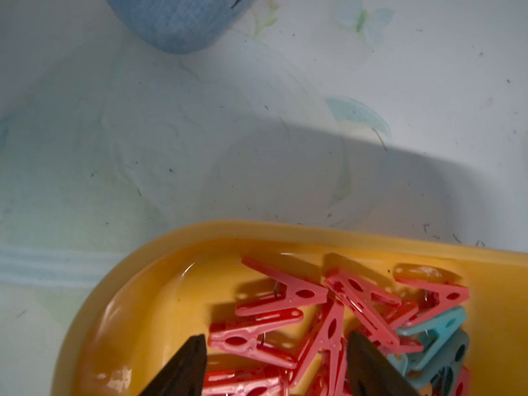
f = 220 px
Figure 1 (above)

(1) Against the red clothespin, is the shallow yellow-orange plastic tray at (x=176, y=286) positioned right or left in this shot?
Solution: left
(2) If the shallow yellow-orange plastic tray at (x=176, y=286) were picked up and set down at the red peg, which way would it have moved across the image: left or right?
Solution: right
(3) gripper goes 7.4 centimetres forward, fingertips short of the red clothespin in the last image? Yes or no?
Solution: no
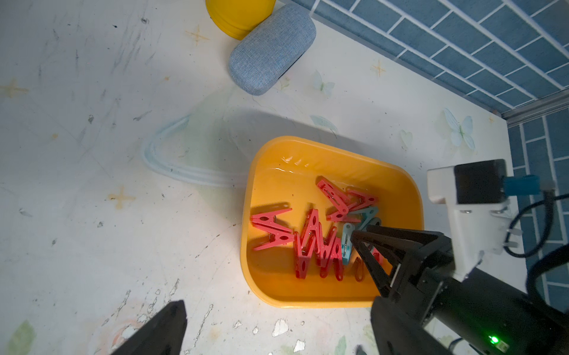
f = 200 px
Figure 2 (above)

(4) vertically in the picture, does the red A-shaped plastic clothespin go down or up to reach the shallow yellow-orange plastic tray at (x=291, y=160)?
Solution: up
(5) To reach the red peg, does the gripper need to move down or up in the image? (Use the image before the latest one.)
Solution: down
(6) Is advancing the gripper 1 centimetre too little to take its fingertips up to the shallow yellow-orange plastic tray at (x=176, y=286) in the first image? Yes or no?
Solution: yes
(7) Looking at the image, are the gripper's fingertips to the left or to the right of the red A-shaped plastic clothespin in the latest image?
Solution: right
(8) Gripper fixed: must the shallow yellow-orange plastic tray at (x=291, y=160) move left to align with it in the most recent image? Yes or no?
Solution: yes
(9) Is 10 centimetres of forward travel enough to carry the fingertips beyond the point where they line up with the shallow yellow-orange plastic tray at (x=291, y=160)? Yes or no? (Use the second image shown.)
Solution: no
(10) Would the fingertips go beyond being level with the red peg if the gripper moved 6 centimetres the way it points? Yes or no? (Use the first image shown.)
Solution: yes
